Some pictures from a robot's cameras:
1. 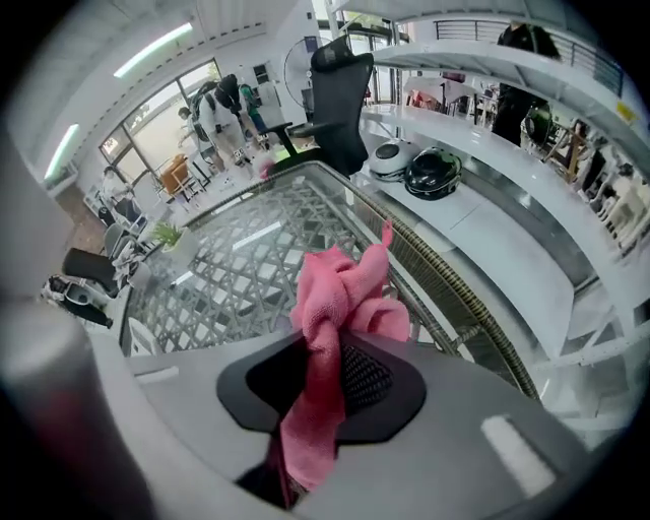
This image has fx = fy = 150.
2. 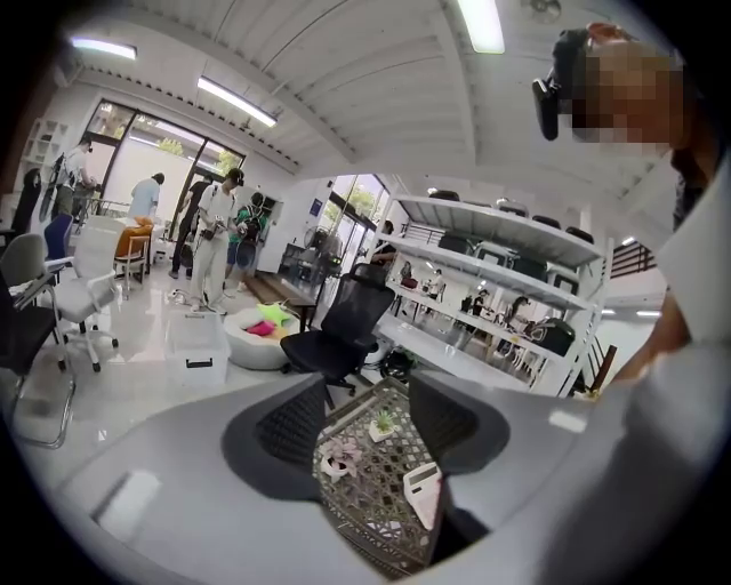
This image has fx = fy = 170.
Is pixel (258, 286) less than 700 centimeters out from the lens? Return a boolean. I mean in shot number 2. true
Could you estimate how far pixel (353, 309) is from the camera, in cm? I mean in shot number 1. 10.6 centimeters
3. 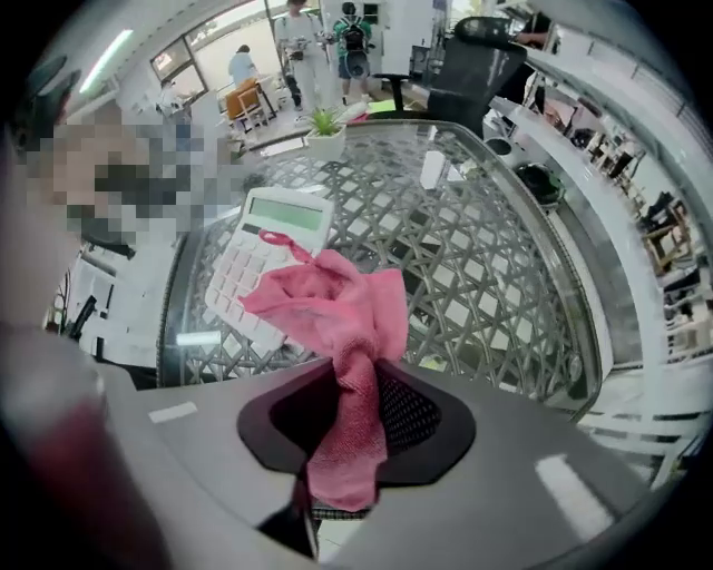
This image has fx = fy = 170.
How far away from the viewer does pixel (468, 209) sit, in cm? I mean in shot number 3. 20.8 centimeters
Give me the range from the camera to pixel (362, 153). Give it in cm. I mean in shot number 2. 240.6 centimeters
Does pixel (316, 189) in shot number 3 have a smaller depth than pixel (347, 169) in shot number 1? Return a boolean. true
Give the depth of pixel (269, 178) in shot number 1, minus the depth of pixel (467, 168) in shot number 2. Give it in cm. -129.5 centimeters
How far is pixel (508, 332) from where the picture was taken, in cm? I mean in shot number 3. 14.3 centimeters
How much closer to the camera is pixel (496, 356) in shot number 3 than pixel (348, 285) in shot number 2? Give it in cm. 132.9 centimeters
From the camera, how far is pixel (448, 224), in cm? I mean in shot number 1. 72.5 centimeters
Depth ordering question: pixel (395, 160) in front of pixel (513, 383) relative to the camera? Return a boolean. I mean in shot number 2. false
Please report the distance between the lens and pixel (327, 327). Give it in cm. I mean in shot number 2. 142.4 centimeters
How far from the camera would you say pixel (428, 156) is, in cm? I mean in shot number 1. 79.8 centimeters
